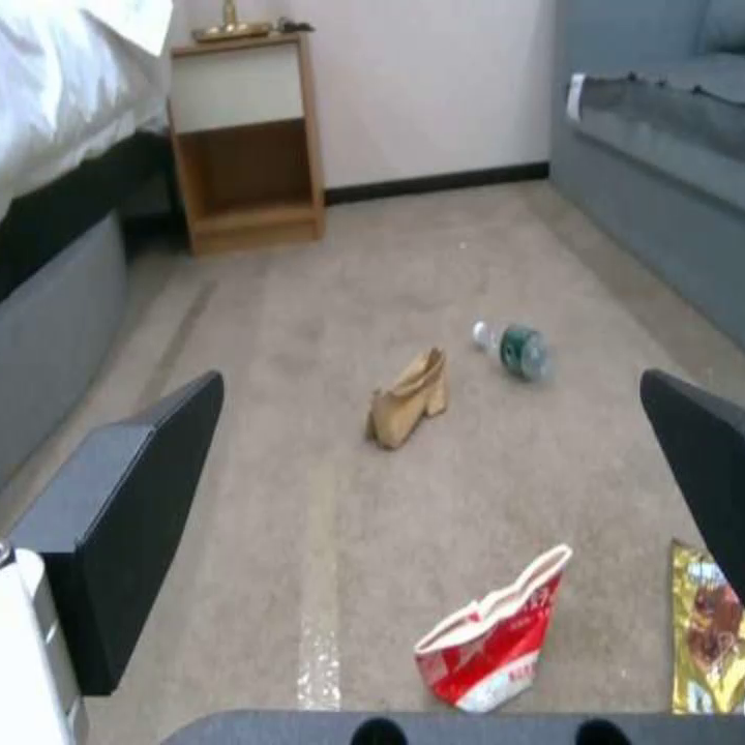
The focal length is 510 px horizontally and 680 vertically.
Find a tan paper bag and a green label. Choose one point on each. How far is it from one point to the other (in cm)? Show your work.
Tan paper bag: at (408, 397), depth ≈ 79.5 cm
Green label: at (516, 349), depth ≈ 84.3 cm
Difference in the image plane ≈ 19.3 cm
Depth difference = 84.3 - 79.5 = 4.8 cm
Distance = sqrt(difference in the image plane^2 + depth difference^2) = sqrt(19.3^2 + 4.8^2) = 19.9 cm
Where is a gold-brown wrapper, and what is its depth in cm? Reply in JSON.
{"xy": [712, 647], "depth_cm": 47.2}
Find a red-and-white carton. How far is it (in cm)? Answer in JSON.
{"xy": [493, 645], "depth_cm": 46.0}
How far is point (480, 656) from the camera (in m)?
0.456
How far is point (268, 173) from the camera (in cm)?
174.1
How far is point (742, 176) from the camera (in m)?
0.805
